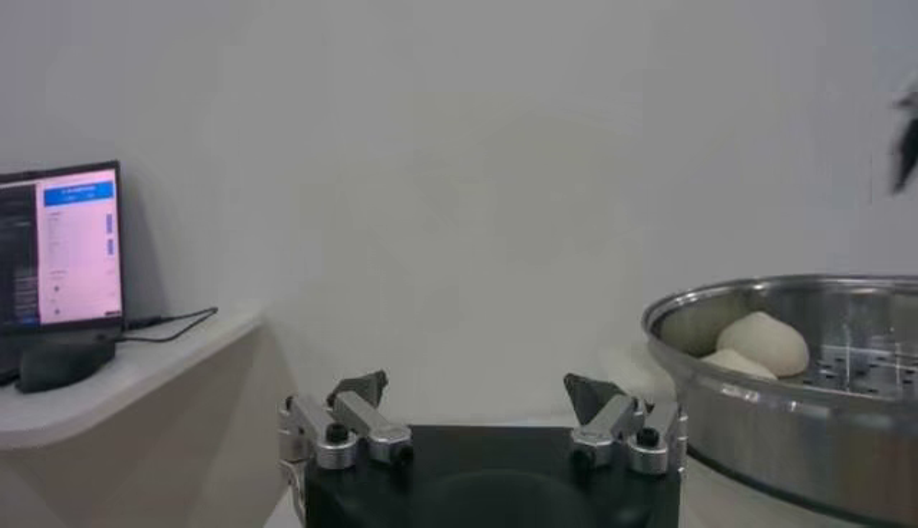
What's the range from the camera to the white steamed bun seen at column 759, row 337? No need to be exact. 0.43 m, roughly.
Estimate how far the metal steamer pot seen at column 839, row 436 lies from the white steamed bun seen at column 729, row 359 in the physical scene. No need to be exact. Estimated: 0.16 m.
